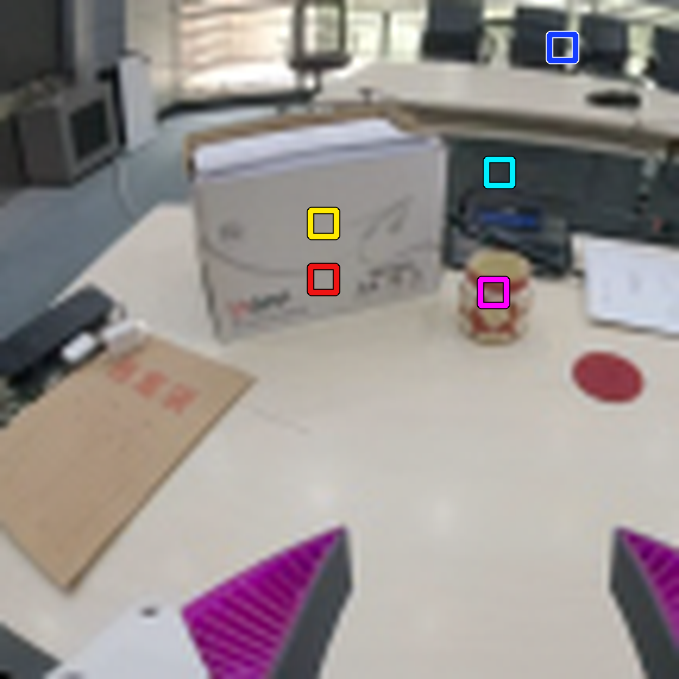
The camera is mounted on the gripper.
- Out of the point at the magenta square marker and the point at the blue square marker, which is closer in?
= point at the magenta square marker
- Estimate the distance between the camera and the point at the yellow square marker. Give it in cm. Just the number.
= 64.4
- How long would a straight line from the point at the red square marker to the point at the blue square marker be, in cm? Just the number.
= 444.8
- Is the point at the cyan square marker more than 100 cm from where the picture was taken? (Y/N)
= Y
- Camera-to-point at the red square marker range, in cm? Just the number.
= 69.0
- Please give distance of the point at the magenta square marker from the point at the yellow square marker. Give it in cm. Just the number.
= 21.7
